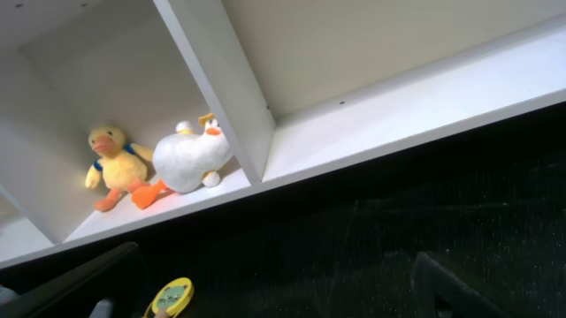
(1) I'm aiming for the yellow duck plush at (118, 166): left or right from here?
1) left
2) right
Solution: 1)
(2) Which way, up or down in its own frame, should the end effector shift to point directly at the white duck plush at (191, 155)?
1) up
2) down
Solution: 2)
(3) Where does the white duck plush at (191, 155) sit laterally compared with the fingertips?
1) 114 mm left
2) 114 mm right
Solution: 1)
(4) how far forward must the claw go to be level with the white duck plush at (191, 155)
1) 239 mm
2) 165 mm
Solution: 1)
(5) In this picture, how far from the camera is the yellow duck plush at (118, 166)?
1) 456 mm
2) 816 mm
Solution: 1)
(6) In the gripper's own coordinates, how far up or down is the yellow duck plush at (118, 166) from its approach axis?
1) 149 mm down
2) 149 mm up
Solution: 1)
